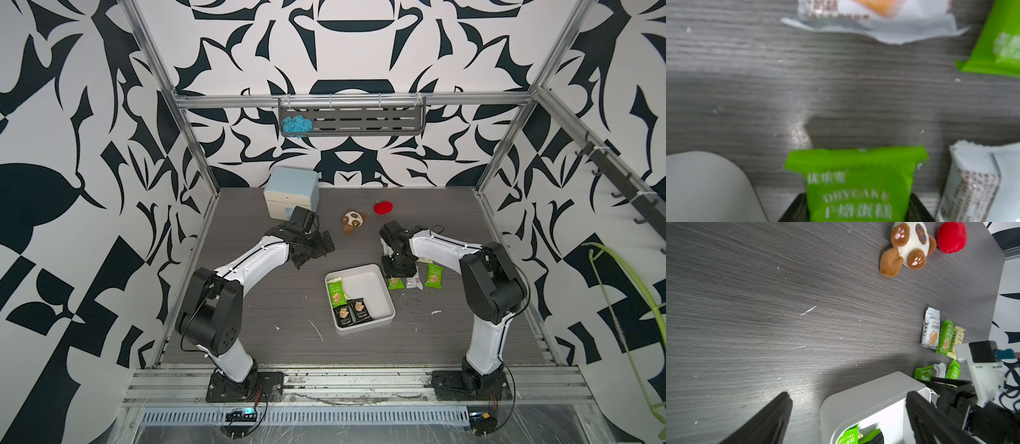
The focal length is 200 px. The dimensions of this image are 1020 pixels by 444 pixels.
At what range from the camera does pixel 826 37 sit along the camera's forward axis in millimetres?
73

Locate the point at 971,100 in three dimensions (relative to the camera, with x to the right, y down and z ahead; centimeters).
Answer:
(5.4, -0.4, 7.7)

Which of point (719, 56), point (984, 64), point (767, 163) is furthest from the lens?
point (767, 163)

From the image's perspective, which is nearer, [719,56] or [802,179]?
[719,56]

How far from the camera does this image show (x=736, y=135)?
96mm

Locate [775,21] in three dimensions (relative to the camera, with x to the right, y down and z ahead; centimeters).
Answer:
(-2.5, -3.1, 7.2)

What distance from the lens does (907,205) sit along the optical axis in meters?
0.085

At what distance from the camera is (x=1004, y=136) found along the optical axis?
3.23 inches

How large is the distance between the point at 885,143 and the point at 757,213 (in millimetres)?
76

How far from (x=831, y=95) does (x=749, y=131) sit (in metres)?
0.041

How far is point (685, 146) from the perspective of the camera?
0.332 ft

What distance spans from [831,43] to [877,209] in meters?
0.066

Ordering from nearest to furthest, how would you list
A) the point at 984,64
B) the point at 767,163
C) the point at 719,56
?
1. the point at 984,64
2. the point at 719,56
3. the point at 767,163

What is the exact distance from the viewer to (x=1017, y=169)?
7.3 centimetres

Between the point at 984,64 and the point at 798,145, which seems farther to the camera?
the point at 798,145

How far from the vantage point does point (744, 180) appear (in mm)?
107

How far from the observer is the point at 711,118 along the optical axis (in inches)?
3.67

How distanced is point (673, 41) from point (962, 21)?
0.109m

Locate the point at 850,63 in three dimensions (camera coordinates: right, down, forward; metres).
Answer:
(0.003, -0.018, 0.076)

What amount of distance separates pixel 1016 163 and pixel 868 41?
0.074 meters

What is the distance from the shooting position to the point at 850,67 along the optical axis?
77mm

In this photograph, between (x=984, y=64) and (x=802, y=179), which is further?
(x=802, y=179)
